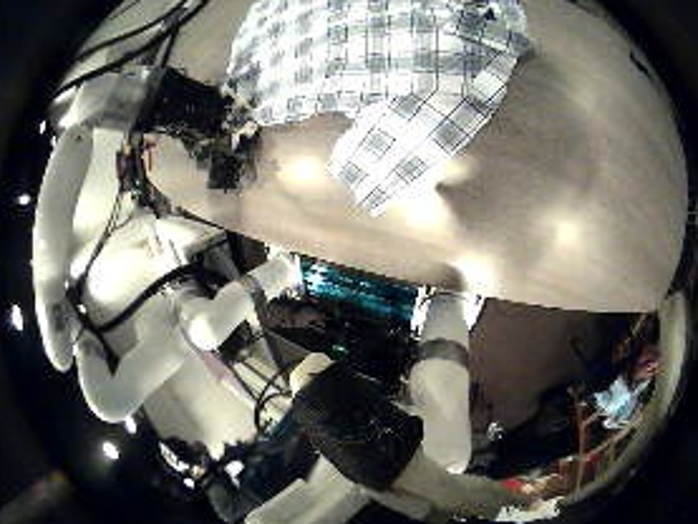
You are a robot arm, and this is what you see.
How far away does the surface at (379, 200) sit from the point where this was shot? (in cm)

27.0 centimetres

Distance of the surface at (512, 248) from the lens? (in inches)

8.2 inches

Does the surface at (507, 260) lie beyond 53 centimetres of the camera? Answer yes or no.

No

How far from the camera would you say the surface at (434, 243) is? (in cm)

26.0 centimetres

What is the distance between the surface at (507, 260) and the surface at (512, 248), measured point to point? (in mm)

20 millimetres

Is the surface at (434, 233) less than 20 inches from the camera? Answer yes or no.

Yes

